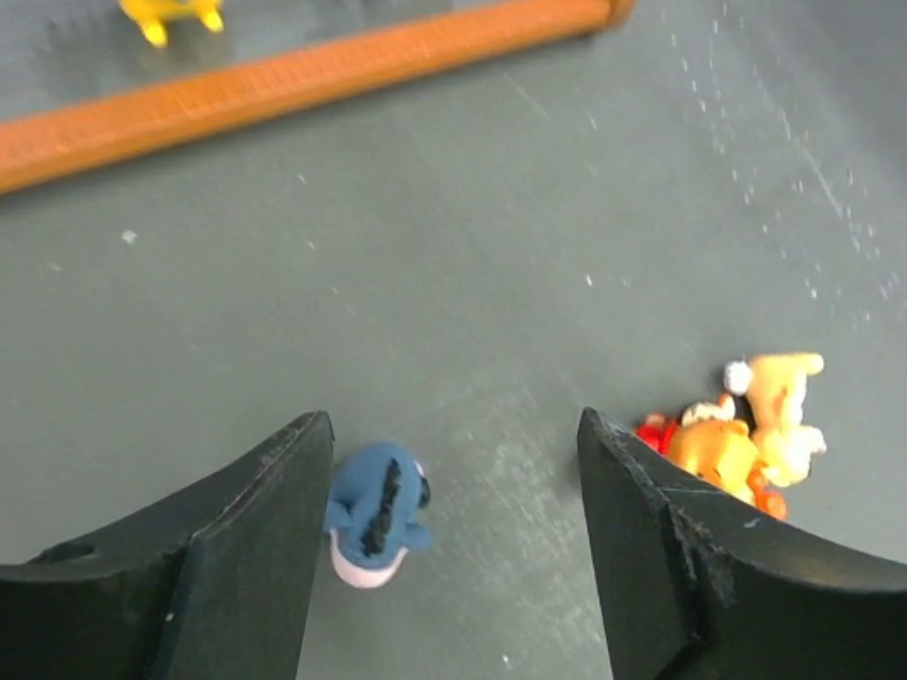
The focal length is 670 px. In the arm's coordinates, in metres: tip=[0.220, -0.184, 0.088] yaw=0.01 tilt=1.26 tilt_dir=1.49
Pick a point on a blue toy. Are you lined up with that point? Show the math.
Blue toy: at (380, 491)
Spot straight below the gripper: (411, 467)
Gap right in the picture: about -0.009 m
Gap up in the picture: about -0.007 m
Picture right, in the arm's axes = (cos(yaw), sin(yaw)) = (cos(0.01), sin(0.01)) = (1.000, 0.010)
Picture up, in the arm's axes = (-sin(yaw), cos(yaw)) = (-0.010, 1.000)
Move = gap right * picture right + gap up * picture up = -0.009 * (1.000, 0.010) + (-0.007) * (-0.010, 1.000) = (-0.009, -0.007) m
New position = tip + move = (0.220, -0.184) + (-0.009, -0.007) = (0.211, -0.191) m
Distance to move = sqrt((-0.009)^2 + (-0.007)^2) = 0.011 m
Lined up (within 0.02 m)? 0.011 < 0.02, so yes
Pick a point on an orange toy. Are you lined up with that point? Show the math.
Orange toy: at (771, 383)
Spot straight below the gripper: (411, 467)
Gap right in the picture: about 0.140 m
Gap up in the picture: about 0.042 m
Picture right, in the arm's axes = (cos(yaw), sin(yaw)) = (cos(0.01), sin(0.01)) = (1.000, 0.010)
Picture up, in the arm's axes = (-sin(yaw), cos(yaw)) = (-0.010, 1.000)
Move = gap right * picture right + gap up * picture up = 0.140 * (1.000, 0.010) + 0.042 * (-0.010, 1.000) = (0.140, 0.043) m
New position = tip + move = (0.220, -0.184) + (0.140, 0.043) = (0.360, -0.141) m
Distance to move = sqrt(0.140^2 + 0.043^2) = 0.146 m
Lined up (within 0.02 m)? 0.146 >= 0.02, so no
